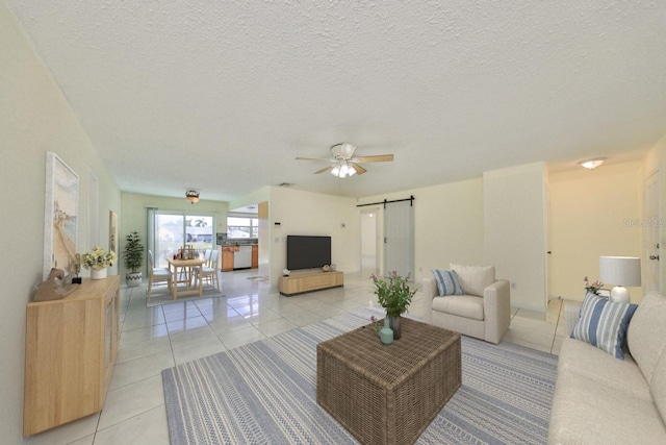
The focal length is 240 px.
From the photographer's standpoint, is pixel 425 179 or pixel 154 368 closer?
pixel 154 368

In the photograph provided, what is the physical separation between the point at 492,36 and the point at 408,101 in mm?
727

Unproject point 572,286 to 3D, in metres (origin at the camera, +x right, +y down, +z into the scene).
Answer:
(4.32, 1.14, 4.30)

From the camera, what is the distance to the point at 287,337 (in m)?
2.94

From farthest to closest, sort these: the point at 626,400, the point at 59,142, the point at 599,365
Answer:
the point at 59,142 → the point at 599,365 → the point at 626,400

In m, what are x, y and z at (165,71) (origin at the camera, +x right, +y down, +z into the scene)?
(-1.17, -1.06, 1.68)

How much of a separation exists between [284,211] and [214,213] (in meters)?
3.55

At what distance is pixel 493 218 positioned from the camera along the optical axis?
4.33 m

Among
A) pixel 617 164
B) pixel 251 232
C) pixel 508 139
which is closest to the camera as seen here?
pixel 508 139

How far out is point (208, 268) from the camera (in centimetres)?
554

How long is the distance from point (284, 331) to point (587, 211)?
542 centimetres

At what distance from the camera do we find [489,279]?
122 inches

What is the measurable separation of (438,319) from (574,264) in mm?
3253

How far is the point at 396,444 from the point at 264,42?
244cm

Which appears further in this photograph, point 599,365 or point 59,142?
point 59,142

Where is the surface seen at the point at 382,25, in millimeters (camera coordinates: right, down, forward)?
(269, -1072, 1301)

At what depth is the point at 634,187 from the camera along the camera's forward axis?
3781 millimetres

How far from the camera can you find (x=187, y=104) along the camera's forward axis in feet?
6.98

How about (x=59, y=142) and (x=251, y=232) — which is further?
(x=251, y=232)

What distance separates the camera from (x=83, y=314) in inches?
63.1

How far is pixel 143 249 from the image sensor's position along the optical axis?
6582 mm

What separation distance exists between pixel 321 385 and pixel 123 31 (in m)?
2.55

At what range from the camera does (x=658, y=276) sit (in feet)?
9.82
